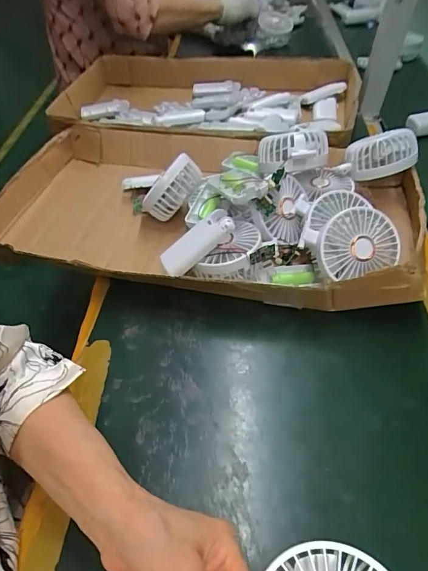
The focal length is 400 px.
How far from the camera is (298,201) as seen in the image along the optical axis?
0.515 m

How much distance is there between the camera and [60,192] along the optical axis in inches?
26.41

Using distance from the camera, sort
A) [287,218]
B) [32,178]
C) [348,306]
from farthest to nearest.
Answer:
[32,178] → [287,218] → [348,306]

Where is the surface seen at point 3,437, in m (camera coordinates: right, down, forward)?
(-0.167, 0.120, 0.296)

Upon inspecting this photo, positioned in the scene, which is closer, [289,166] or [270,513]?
[270,513]

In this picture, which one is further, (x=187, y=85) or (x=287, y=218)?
(x=187, y=85)

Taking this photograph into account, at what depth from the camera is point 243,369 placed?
1.351 ft

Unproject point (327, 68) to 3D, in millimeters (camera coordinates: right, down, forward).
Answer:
(220, -417, 863)

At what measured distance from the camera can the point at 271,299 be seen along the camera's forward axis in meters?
0.459

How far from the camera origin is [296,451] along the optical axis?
0.347m

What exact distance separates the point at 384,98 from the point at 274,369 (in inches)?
25.67

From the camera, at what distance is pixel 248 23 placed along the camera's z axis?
3.442 ft

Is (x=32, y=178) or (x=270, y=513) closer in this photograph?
(x=270, y=513)

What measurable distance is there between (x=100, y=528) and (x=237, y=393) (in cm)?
18.8

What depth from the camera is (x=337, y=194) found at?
0.502 metres

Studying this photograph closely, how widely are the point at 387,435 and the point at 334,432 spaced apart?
4.8 cm

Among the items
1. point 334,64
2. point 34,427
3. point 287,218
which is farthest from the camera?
point 334,64

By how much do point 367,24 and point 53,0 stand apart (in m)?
0.864

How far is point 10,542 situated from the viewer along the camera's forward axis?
10.77 inches

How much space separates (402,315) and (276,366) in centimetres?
15.6

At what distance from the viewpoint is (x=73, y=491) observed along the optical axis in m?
0.252

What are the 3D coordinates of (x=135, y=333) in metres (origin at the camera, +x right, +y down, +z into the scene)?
(-0.089, 0.056, 0.447)

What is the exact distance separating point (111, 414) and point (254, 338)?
174 mm
